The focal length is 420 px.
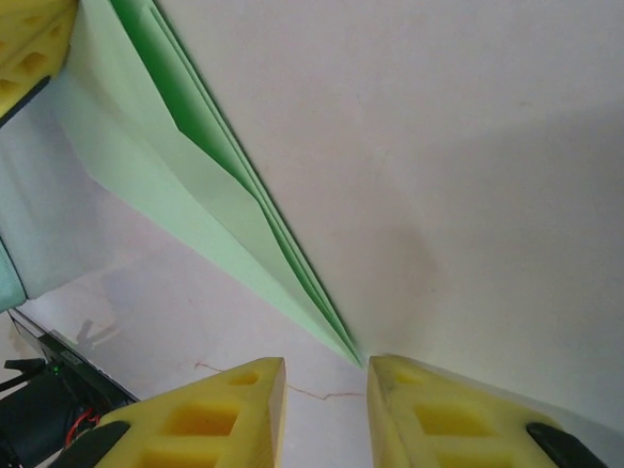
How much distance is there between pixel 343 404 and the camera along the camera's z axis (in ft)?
0.375

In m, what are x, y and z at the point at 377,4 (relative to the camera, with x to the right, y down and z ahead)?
(0.010, -0.035, 0.063)

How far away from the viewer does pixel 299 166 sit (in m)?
0.088

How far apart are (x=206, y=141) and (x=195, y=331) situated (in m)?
0.087

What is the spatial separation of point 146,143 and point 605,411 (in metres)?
0.128

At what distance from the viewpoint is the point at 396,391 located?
0.243ft

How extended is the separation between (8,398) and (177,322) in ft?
0.902

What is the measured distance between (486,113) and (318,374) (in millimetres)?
83

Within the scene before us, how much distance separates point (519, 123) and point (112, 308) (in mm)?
231

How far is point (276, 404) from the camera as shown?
0.083 m

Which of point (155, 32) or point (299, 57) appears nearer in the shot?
point (299, 57)

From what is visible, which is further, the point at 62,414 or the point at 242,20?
the point at 62,414

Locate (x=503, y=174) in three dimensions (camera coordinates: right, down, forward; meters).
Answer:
(0.028, -0.009, 0.060)

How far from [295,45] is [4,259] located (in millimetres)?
430

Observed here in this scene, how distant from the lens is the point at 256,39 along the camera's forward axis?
0.270ft

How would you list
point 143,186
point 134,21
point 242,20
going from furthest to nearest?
1. point 143,186
2. point 134,21
3. point 242,20

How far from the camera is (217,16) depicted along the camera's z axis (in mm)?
87

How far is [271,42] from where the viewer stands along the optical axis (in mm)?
80

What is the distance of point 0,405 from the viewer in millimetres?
337

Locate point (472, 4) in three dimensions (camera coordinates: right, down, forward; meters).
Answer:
(0.021, -0.030, 0.054)

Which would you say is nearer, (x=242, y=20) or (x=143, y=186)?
(x=242, y=20)

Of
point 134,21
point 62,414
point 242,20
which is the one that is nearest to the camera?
point 242,20

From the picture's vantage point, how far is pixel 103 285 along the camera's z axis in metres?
0.228
